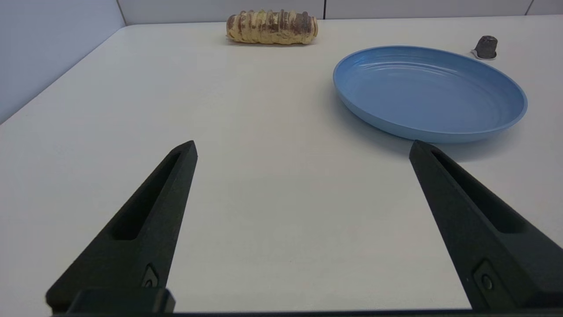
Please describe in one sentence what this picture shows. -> The picture shows a white surface holding a blue oval dish, a ridged yellow and brown cylindrical object and a small dark grey object, with two dark gripper fingers in the foreground.
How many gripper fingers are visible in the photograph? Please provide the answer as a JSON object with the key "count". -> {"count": 2}
Tell me the distance between pixel (35, 218) and the white table at (272, 197). -> 18.7 centimeters
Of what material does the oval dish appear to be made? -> It appears to be plastic.
What's the camera depth reading for pixel (35, 218)? -> 22.0 centimeters
